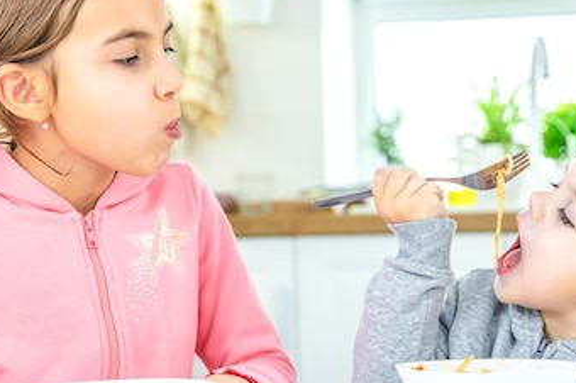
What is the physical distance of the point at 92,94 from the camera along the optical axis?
138 cm

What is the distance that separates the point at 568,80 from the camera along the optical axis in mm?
3611

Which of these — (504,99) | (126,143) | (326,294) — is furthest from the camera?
(504,99)

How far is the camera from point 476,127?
3587mm

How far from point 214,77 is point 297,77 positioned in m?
0.22

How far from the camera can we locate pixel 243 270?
1.53m

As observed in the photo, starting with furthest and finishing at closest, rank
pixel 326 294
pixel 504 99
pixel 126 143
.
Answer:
pixel 504 99 → pixel 326 294 → pixel 126 143

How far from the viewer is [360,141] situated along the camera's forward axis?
12.4 ft

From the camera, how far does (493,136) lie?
3.45 metres

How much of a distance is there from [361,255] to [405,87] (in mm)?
1148

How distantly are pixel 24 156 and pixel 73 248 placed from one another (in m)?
0.14

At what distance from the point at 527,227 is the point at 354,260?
1.37m

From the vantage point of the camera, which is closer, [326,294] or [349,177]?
[326,294]

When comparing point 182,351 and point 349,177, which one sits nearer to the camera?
point 182,351

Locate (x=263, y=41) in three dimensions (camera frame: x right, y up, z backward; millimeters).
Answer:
(-64, 393, -3524)

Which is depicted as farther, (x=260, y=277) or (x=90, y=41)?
(x=260, y=277)

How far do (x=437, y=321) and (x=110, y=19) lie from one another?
46cm

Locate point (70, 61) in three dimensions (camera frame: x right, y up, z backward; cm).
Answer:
(-22, 13, -138)

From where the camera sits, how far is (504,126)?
11.4 ft

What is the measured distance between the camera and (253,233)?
2775 mm

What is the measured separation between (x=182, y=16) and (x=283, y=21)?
27 cm

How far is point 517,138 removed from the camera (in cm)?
352

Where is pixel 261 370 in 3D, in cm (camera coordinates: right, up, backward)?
(-3, -18, -137)
